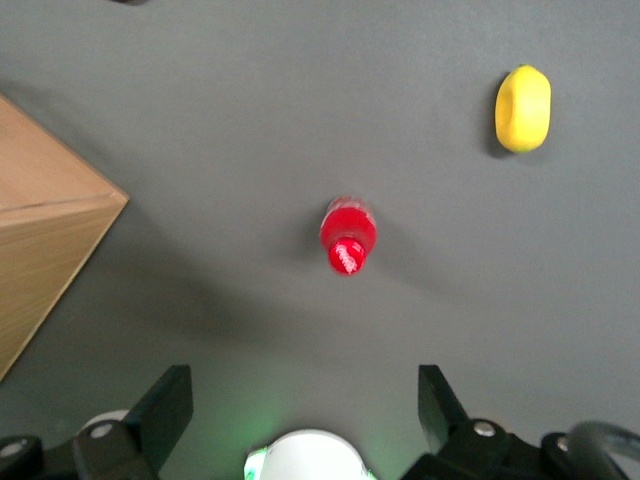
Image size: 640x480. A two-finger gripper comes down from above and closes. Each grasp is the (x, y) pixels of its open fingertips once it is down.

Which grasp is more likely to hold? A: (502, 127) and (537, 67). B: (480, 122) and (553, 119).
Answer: B

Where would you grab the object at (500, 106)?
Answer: [[484, 118], [553, 96]]

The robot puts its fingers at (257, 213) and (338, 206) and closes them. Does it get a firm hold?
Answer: No

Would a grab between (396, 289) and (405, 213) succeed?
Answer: No

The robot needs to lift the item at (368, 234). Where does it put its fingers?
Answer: [[310, 223], [388, 252]]

